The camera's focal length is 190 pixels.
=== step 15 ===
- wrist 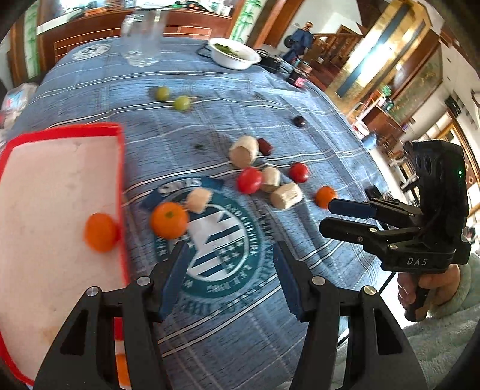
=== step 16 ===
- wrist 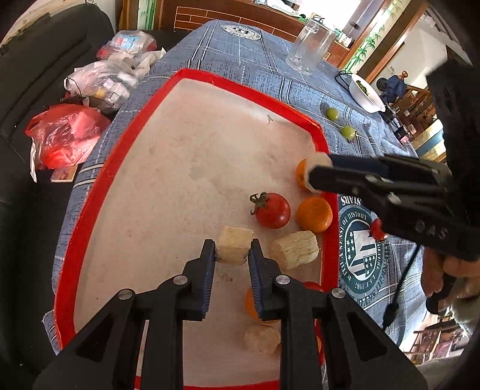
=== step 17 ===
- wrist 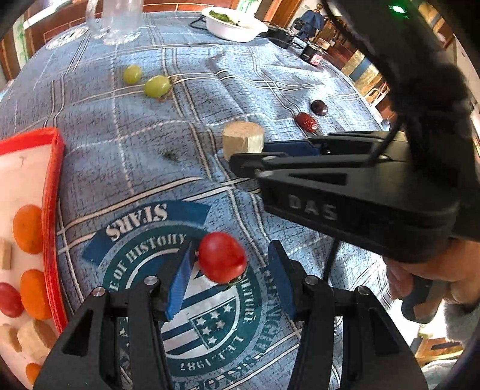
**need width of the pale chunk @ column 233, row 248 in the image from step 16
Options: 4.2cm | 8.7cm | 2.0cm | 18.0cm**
2.0cm

